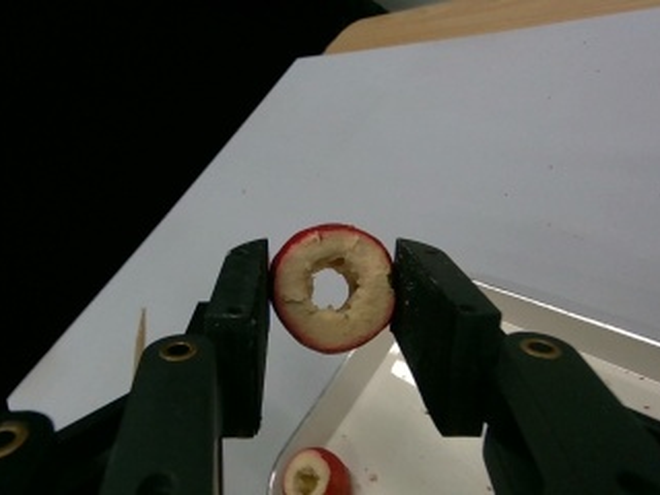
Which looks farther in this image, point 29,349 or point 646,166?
point 29,349

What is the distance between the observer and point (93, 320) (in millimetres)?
436

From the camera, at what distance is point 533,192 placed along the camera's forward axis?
0.260 meters

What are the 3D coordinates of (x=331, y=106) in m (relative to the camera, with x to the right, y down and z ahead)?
(0.000, -0.140, 0.444)

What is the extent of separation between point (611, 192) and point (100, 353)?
406mm

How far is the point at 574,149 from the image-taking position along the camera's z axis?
10.40 inches

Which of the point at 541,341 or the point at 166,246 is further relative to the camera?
the point at 166,246

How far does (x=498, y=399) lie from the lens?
0.068 meters

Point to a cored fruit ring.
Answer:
(333, 289)

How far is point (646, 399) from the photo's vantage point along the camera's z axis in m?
0.176

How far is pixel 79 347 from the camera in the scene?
42.1cm

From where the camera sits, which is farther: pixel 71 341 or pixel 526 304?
pixel 71 341

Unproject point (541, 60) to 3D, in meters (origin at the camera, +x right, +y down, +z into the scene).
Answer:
(0.146, -0.130, 0.323)

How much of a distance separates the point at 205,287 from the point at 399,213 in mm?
175

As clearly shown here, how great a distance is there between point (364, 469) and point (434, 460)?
34 millimetres

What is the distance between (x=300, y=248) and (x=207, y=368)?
1.15 inches

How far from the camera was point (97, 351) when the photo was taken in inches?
15.66

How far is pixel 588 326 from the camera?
187 mm
